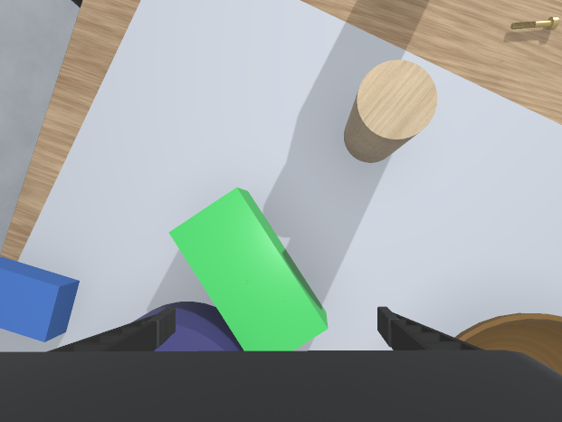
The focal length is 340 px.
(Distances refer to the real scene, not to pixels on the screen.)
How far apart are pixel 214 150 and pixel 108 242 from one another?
0.337 feet

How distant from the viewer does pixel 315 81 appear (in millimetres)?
240

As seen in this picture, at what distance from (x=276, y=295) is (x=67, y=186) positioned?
0.177 m

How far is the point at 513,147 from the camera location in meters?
0.226

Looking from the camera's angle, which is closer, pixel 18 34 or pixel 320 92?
pixel 320 92

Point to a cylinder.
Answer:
[389, 110]

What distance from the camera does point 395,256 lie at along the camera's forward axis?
0.234m

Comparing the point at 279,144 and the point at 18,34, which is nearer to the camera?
the point at 279,144

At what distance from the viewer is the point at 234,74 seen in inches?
9.69

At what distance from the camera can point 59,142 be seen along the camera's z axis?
259mm

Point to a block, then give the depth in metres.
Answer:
(250, 275), 0.209 metres

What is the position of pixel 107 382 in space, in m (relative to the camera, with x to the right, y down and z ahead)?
(-0.031, 0.031, 0.062)

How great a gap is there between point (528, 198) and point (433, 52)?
0.390 feet

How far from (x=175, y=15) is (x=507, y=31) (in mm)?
230

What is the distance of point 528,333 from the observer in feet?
0.700

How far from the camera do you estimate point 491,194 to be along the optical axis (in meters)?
0.228

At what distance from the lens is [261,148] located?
0.244 meters

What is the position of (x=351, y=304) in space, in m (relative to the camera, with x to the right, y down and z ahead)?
(0.050, 0.066, 0.237)
